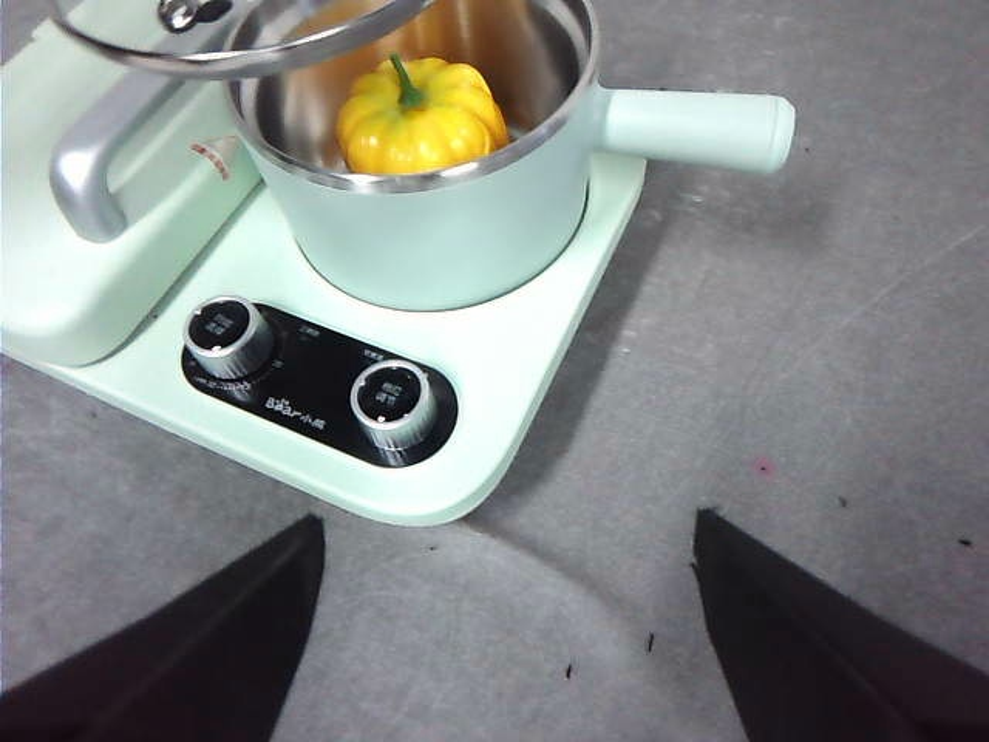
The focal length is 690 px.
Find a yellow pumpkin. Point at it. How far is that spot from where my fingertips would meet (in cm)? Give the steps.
Where the fingertips would meet: pixel (512, 536), depth ≈ 12.3 cm
Yellow pumpkin: pixel (419, 118), depth ≈ 31.8 cm
Forward = object depth − fingertip depth = 31.8 − 12.3 = 19.5 cm
Right of the fingertips ≈ -4.1 cm
Down from the fingertips ≈ -14.4 cm
Straight-line distance = √(forward² + right² + down²) = √(19.5² + (-4.1)² + (-14.4)²) = 24.6 cm
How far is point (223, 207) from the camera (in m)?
0.352
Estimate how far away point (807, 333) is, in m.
0.371
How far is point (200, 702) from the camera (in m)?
0.083
